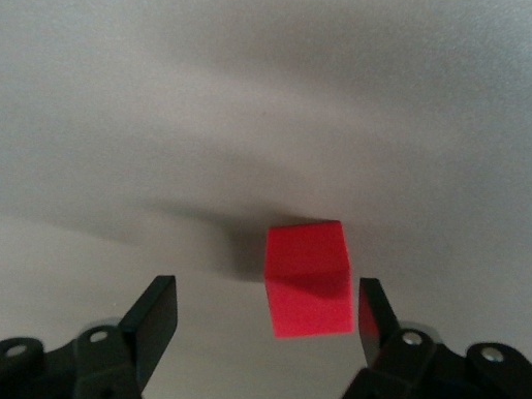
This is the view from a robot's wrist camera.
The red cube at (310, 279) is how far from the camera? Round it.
Its depth is about 0.15 m.
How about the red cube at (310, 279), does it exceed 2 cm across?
yes
